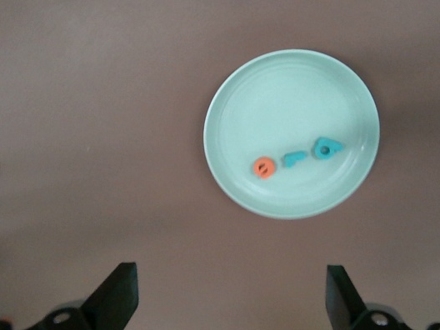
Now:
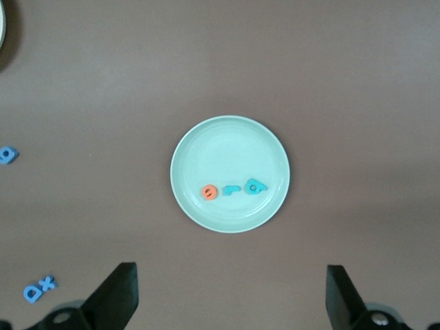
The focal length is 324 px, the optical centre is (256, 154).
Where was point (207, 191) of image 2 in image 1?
[260, 166]
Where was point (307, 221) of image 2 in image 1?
[403, 181]
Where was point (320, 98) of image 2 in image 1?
out of view
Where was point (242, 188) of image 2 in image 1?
[309, 153]
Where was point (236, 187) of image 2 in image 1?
[300, 154]
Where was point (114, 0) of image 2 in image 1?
out of view
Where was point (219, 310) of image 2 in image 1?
[298, 304]
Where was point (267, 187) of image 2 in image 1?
[344, 146]
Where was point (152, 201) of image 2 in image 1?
[187, 190]
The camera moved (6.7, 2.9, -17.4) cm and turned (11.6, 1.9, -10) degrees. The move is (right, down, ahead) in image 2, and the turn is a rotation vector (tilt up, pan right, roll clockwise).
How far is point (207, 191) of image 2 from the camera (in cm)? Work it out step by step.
Same point in image 1: (260, 166)
Lens distortion: small
Without the rotation = (260, 166) rotated by (-11.6, -1.9, 10) degrees = (241, 232)
Parallax in y = 232 - 191 = 41 px
Pixels from centre = 232 - 154 = 78 px
Depth = (focal length * move down - pixels from centre * move ahead) / parallax = (324 * 2.9 - 78 * (-17.4)) / 41 = (939.6 - (-1357.2)) / 41 = 2296.8 / 41 = 56.0 cm
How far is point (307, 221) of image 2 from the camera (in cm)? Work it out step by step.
Same point in image 1: (403, 181)
Lens distortion: small
Without the rotation = (403, 181) rotated by (-11.6, -1.9, 10) degrees = (384, 273)
Parallax in x = 384 - 307 = 77 px
Pixels from centre = 384 - 256 = 128 px
Depth = (focal length * move right - pixels from centre * move ahead) / parallax = (324 * 6.7 - 128 * (-17.4)) / 77 = (2170.8 - (-2227.2)) / 77 = 4398 / 77 = 57.1 cm
